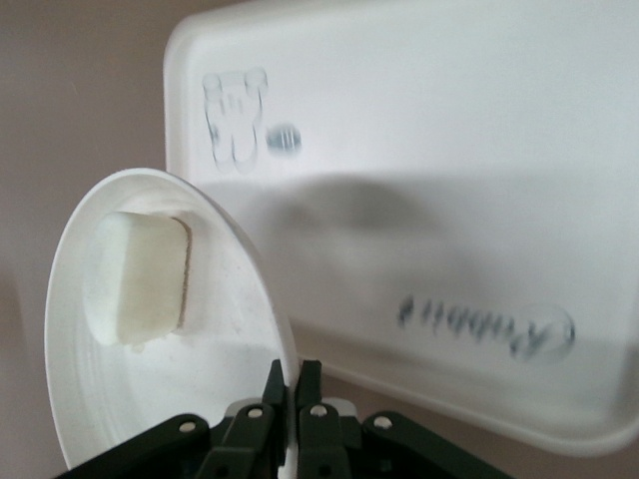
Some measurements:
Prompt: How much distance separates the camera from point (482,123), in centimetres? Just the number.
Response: 18.9

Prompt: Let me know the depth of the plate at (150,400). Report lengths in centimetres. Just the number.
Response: 21.9

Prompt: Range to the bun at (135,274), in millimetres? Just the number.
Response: 184

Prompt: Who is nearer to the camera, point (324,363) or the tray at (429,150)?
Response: tray at (429,150)

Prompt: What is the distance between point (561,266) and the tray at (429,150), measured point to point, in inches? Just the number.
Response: 3.4

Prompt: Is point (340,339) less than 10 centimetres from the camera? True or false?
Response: false

